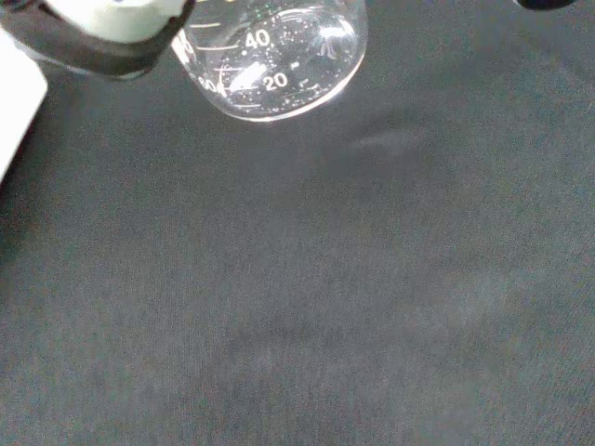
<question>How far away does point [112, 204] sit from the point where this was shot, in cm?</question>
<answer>24.0 cm from the camera.</answer>
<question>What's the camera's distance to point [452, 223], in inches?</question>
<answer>Depth: 7.2 in.</answer>
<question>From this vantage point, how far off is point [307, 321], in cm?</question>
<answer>Around 16.5 cm.</answer>
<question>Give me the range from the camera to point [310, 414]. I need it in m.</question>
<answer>0.142 m.</answer>
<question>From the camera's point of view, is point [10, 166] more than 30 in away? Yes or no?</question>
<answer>no</answer>
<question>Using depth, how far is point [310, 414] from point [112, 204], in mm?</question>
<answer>My estimate is 139 mm.</answer>
